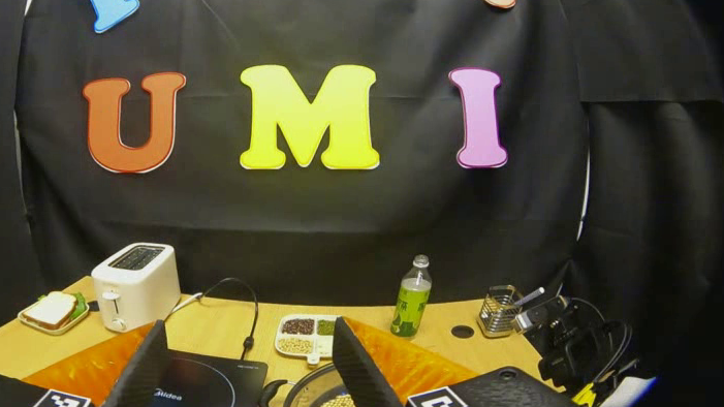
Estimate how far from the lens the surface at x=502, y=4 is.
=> 78.5 cm
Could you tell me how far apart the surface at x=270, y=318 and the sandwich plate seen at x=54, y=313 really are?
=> 47.2 cm
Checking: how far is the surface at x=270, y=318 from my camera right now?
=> 66.6 cm
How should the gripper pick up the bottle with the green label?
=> Grip it gently around the body and keep it upright so it doesn't tip or get crushed.
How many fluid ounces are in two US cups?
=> Two US cups hold 16 US fluid ounces.
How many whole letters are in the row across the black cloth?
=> Three letters
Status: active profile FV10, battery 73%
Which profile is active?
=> FV10
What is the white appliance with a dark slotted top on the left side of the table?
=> It is a toaster.
